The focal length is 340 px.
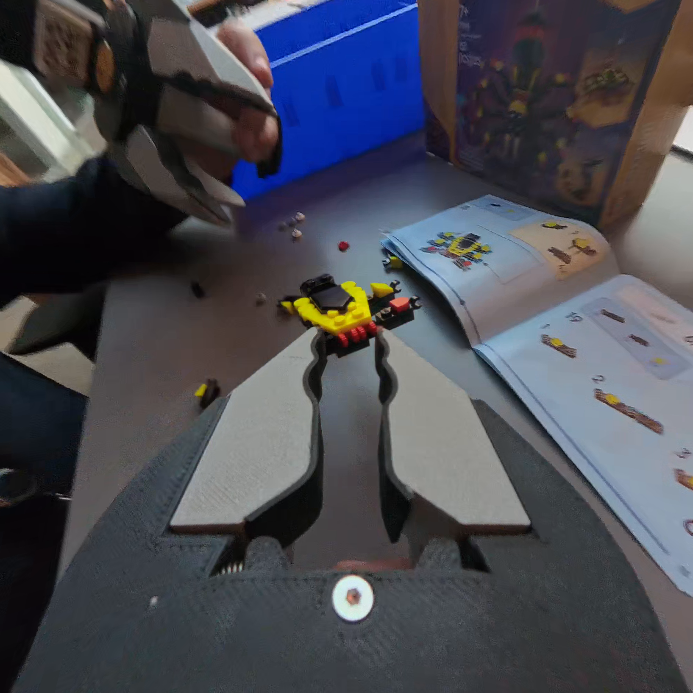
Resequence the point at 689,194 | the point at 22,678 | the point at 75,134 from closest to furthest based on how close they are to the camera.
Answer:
the point at 22,678 < the point at 689,194 < the point at 75,134

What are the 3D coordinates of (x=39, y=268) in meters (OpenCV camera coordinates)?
(-0.321, -0.079, 0.368)

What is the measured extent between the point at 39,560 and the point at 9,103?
4.953 metres

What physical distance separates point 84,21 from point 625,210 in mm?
368

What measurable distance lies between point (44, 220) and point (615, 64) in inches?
18.41

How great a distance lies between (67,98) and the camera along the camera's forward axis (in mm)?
4807

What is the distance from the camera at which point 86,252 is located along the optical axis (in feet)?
1.211

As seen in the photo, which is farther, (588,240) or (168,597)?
(588,240)

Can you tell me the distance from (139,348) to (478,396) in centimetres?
26.3

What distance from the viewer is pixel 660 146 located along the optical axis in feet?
0.681

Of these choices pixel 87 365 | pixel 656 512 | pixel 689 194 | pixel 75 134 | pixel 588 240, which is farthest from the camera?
pixel 75 134

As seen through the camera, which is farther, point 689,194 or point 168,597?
point 689,194

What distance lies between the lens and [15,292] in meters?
0.384

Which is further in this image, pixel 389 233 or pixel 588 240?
pixel 389 233

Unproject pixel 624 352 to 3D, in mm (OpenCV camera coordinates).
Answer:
(145, 4, 175)

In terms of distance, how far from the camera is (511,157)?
268 millimetres

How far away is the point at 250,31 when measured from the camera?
0.224m

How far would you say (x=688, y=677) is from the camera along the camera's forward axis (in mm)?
105

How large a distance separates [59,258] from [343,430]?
0.371 metres

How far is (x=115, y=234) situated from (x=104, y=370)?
16.3 cm

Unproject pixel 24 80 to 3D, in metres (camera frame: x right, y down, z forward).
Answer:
(-3.372, -2.774, 3.809)

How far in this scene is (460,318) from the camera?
7.99 inches

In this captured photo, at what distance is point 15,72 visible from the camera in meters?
3.752
